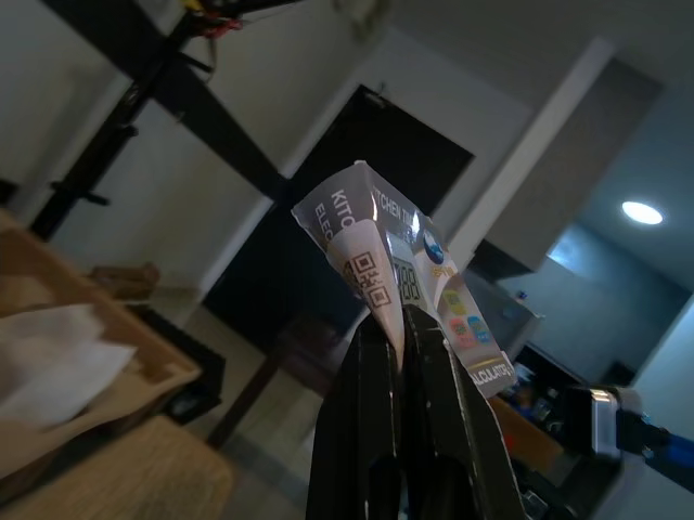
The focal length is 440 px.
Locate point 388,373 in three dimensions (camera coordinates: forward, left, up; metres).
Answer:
(0.079, -0.006, -0.020)

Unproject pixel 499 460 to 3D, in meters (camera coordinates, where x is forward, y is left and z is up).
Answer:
(0.067, -0.022, -0.031)

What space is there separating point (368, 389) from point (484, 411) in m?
0.020

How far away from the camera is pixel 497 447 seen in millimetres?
69

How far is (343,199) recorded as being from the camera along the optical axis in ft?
0.340

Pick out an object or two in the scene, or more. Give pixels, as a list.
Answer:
- printed wrapper (403, 277)

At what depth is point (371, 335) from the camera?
86mm

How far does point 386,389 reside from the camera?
0.075 meters

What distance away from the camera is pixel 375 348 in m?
0.083

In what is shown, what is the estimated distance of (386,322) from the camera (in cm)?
9.0

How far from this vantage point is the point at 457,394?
74 mm

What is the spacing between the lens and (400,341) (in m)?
0.086
